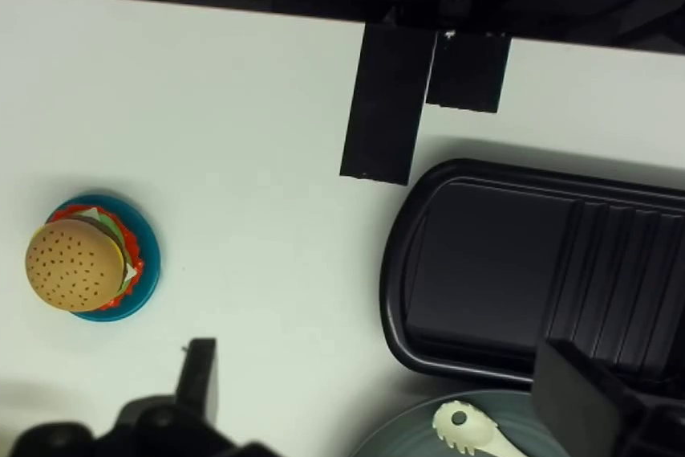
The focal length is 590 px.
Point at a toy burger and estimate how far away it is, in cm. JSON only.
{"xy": [91, 252], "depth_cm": 39.7}
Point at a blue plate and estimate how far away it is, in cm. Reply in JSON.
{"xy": [113, 204], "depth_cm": 45.1}
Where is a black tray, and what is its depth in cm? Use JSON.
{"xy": [615, 267], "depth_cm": 42.4}
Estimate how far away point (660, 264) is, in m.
0.42
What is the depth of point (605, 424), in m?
0.13
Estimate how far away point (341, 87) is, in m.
0.43
